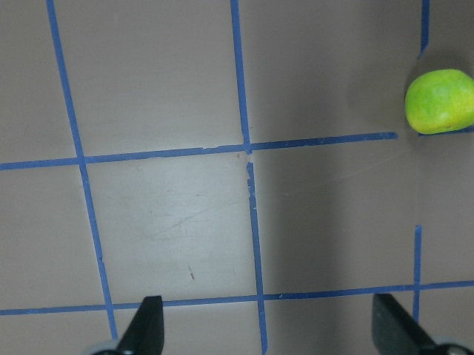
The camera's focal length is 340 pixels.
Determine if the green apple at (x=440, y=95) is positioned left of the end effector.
no

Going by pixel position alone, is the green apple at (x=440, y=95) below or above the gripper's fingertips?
above

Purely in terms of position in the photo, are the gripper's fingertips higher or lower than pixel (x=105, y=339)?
higher

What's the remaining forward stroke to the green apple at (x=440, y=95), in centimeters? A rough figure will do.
25

